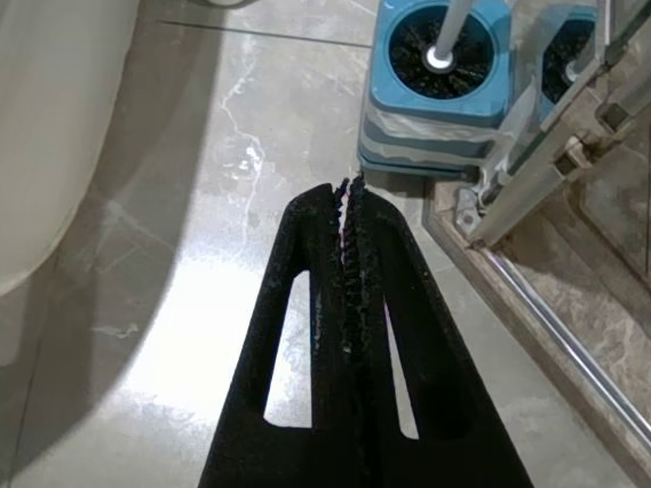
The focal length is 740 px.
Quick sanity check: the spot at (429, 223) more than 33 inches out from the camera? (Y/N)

N

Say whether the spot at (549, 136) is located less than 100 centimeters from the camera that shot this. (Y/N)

Y

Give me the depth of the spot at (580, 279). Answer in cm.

62 centimeters

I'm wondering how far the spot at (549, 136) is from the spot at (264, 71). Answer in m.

0.33 meters

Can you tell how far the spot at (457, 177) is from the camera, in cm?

63 centimeters

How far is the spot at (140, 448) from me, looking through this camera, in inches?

25 inches

